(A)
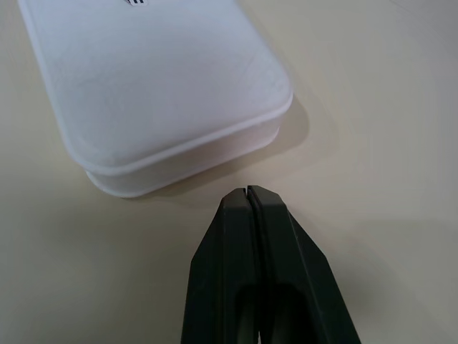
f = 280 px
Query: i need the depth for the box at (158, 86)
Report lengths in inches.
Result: roughly 4 inches
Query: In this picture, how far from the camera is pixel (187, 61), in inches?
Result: roughly 4 inches
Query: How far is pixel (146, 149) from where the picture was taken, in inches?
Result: roughly 3 inches
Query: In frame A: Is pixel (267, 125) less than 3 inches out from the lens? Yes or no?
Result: no
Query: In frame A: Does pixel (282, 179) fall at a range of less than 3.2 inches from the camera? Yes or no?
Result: no
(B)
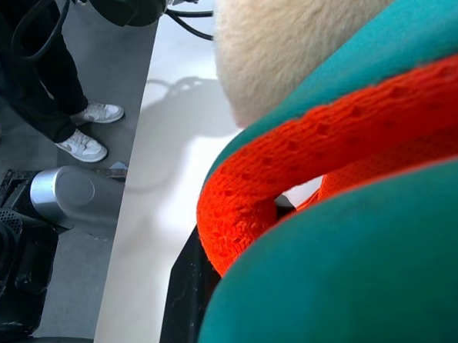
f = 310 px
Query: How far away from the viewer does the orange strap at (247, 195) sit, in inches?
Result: roughly 2 inches
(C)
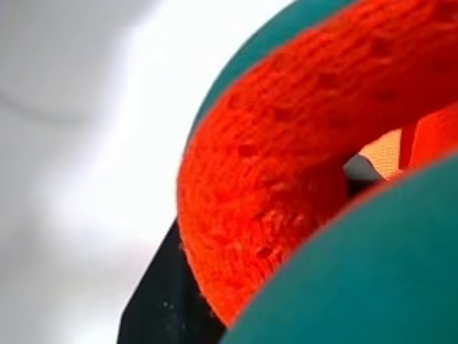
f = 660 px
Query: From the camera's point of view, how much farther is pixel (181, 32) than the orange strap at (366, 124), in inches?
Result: roughly 10 inches
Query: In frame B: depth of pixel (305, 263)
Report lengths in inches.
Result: roughly 2 inches
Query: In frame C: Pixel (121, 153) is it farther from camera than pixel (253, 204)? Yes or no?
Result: yes
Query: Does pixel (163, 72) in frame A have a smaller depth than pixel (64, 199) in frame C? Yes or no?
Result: yes
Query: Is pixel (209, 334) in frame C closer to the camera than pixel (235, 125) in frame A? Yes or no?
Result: yes
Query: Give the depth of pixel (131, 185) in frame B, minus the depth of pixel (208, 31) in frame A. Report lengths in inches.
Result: 8 inches
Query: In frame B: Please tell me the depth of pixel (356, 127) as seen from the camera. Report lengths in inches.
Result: roughly 2 inches
